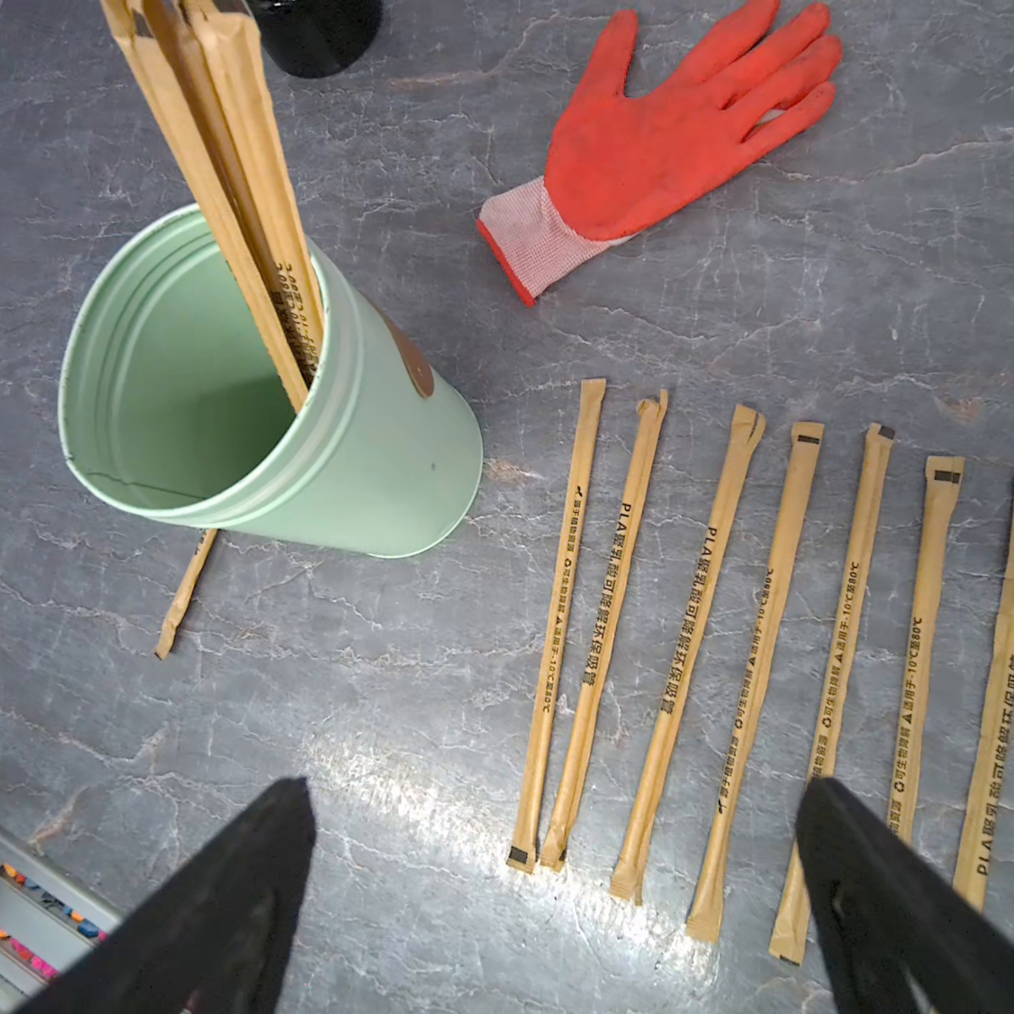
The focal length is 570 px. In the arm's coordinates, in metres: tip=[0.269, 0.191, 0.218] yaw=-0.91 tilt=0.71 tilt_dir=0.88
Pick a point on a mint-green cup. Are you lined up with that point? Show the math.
Mint-green cup: pixel (187, 445)
Where the gripper would land if lowered straight down: (624, 694)
Error right in the picture ≈ -0.164 m
Error up in the picture ≈ 0.094 m
Picture right, in the arm's axes = (cos(yaw), sin(yaw)) = (cos(-0.91), sin(-0.91)) = (0.614, -0.790)
Picture up, in the arm's axes = (-sin(yaw), cos(yaw)) = (0.790, 0.614)
Move = error right × picture right + error up × picture up = -0.164 × (0.614, -0.790) + 0.094 × (0.790, 0.614) = (-0.026, 0.187) m
New position = tip + move = (0.269, 0.191) + (-0.026, 0.187) = (0.243, 0.378) m
Distance to move = √((-0.026)² + 0.187²) = 0.189 m
Lined up (within 0.02 m)? 0.189 ≥ 0.02, so no
